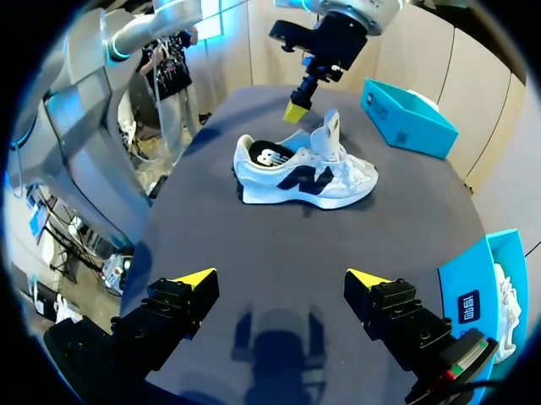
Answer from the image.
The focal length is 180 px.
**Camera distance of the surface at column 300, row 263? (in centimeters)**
Its depth is about 28cm.

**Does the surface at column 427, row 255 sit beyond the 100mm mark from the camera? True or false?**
True

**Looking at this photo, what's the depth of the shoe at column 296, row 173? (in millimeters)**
290mm.

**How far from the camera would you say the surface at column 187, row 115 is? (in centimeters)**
Its depth is about 132cm.

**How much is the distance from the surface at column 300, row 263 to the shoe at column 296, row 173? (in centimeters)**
Around 15cm, point to point.

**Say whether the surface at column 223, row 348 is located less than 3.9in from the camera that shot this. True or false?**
False

